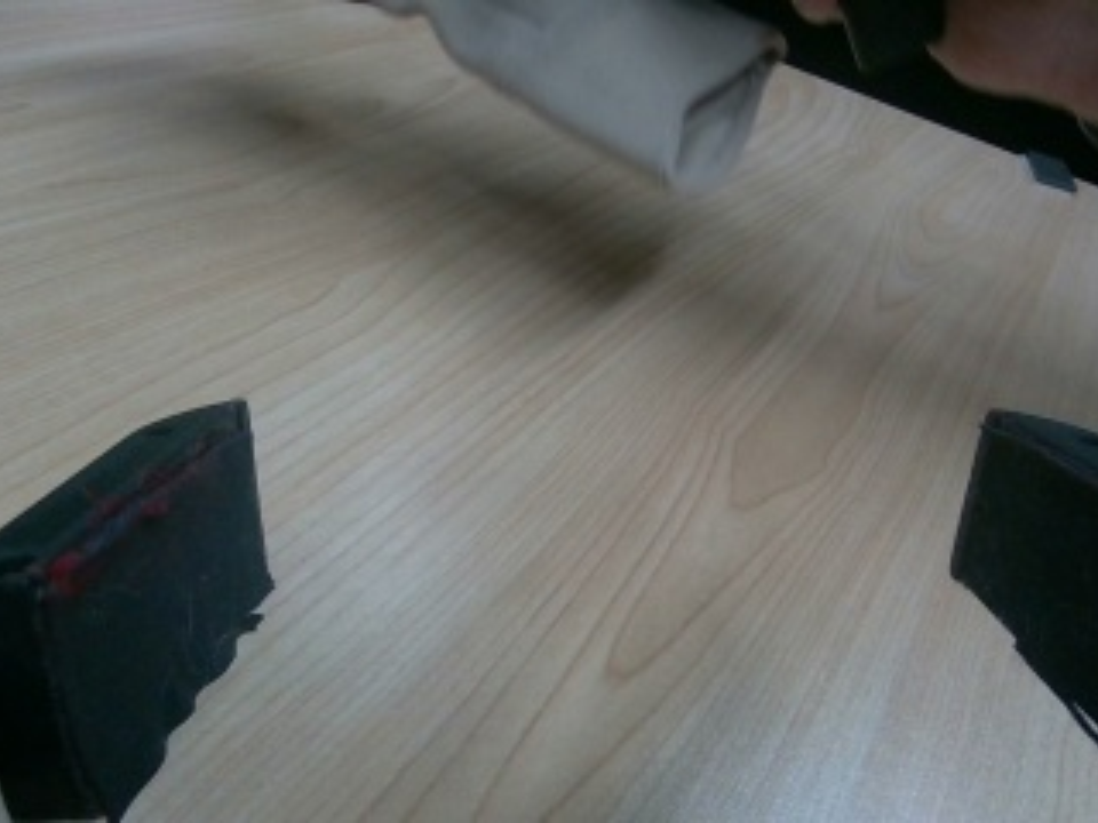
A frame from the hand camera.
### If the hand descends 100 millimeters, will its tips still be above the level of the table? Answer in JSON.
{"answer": false}

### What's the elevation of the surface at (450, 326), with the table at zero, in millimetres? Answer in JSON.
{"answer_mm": 0}

